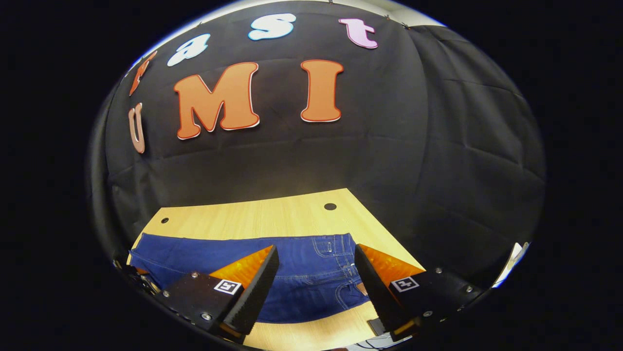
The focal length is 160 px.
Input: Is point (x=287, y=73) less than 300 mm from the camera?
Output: nope
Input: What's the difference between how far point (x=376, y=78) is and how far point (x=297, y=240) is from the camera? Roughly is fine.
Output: 101 mm
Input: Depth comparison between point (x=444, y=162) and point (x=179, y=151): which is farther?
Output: point (x=444, y=162)
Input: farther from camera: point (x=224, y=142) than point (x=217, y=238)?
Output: yep
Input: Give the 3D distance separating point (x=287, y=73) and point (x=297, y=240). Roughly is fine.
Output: 662 mm
